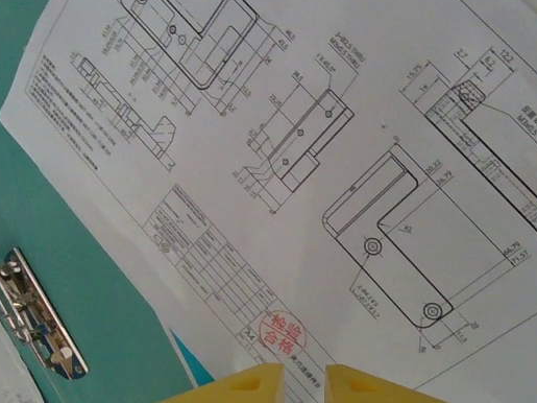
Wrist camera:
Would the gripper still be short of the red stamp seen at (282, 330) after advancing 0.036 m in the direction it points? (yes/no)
yes

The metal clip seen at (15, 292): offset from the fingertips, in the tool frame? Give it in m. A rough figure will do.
You'd move 0.20 m left, 0.09 m down and 0.16 m forward.

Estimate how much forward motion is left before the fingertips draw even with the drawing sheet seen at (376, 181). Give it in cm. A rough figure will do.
About 9 cm, forward only.

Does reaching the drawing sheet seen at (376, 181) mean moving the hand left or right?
Hmm, right.

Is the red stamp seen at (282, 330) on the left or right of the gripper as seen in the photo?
That's left.

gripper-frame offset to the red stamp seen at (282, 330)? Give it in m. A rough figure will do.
The TCP reaches the red stamp seen at (282, 330) after a tool-frame translation of 0.01 m left, 0.06 m down and 0.09 m forward.

